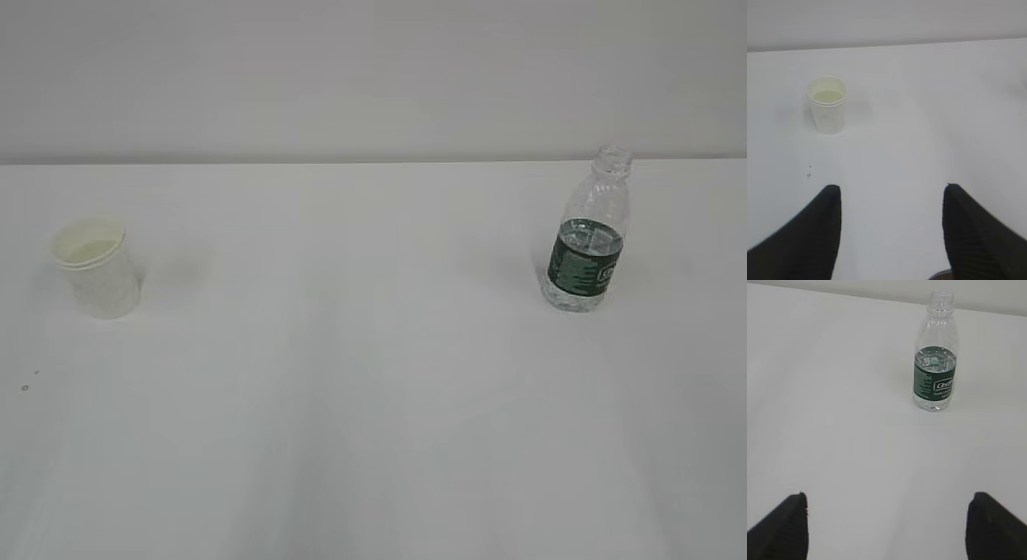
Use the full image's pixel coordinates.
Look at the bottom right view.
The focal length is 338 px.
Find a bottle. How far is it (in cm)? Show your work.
Pixel: (934, 353)
Opposite edges: (915, 349), (957, 353)
Size in the image = √((957 − 915)² + (353 − 349)²) = 42 px
True size ≈ 5.5 cm
Distance from the camera = focal length × true size ÷ size in the image = 338 × 5.5 ÷ 42 = 44.3 cm
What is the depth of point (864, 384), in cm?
56.3
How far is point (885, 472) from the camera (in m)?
0.451
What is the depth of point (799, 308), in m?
0.718
